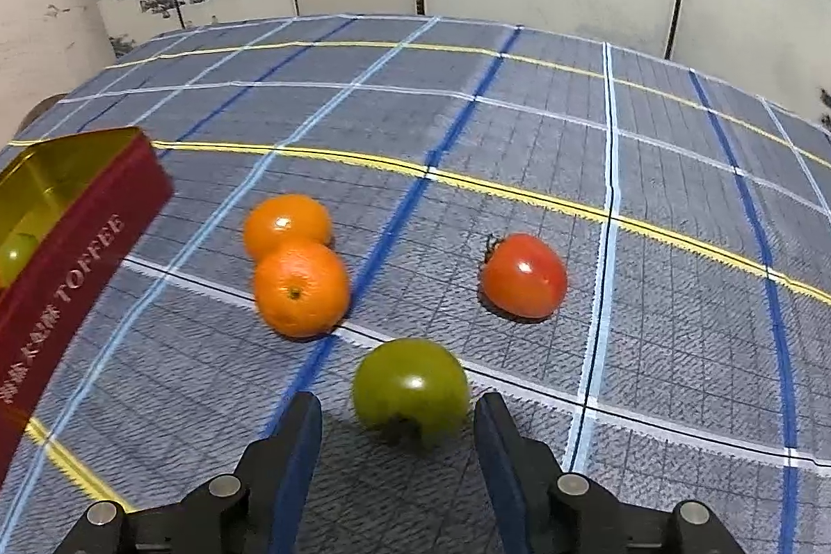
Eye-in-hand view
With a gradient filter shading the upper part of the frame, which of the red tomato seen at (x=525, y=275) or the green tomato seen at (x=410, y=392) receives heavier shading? the red tomato
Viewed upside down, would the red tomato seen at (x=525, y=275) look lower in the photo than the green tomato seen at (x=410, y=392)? yes
